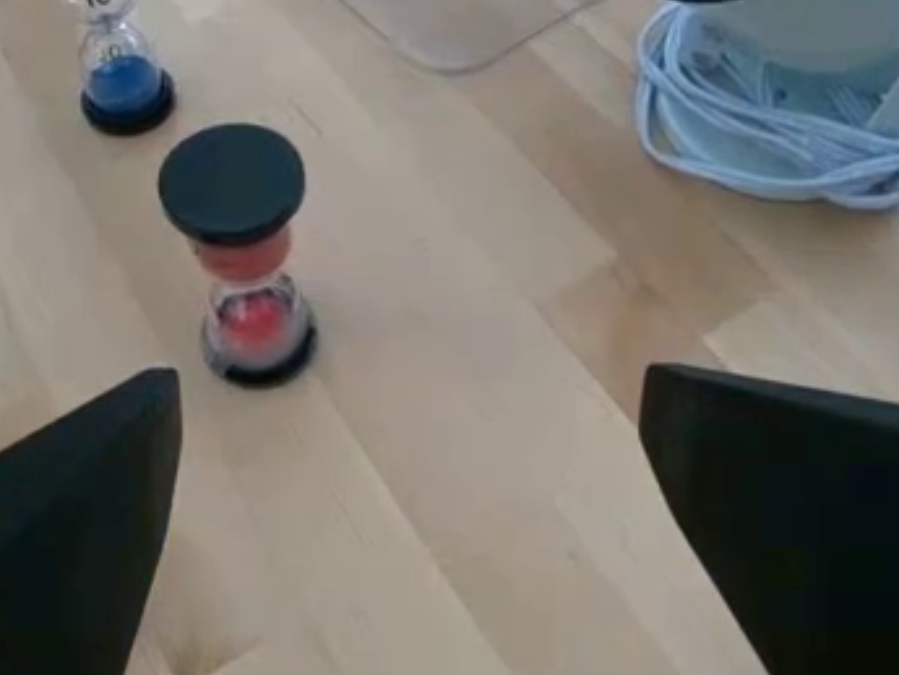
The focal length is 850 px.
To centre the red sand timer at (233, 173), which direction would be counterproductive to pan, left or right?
right
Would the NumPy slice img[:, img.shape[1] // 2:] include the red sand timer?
no
